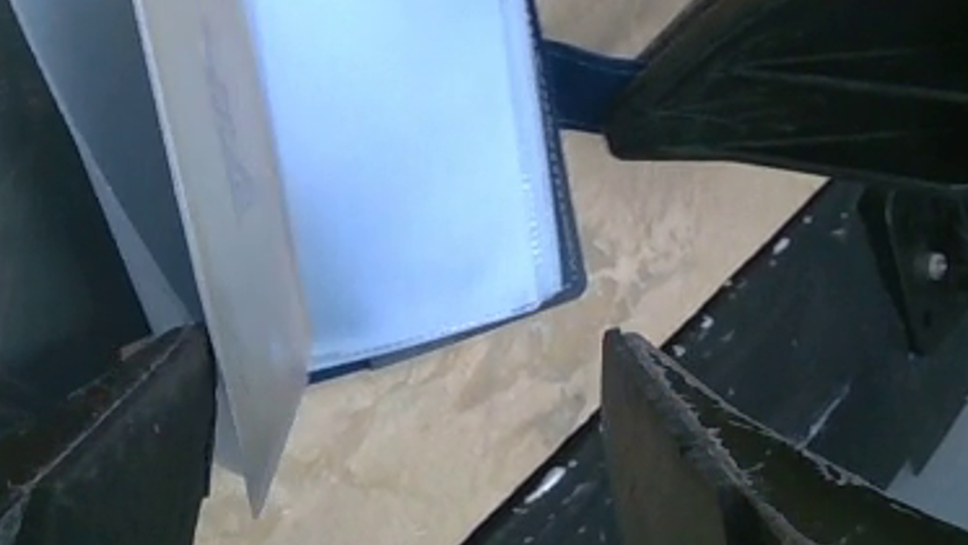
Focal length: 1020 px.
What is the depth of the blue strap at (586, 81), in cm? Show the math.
Real size ≈ 1.9 cm
Endpoints: (575, 131), (593, 53)
Size in pixels = √((593 − 575)² + (131 − 53)²) = 80 px
Distance = focal length × real size ÷ size in pixels = 1020 × 1.9 ÷ 80 = 24.2 cm
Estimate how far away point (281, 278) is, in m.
0.181
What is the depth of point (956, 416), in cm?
39.1
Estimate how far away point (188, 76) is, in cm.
14.7
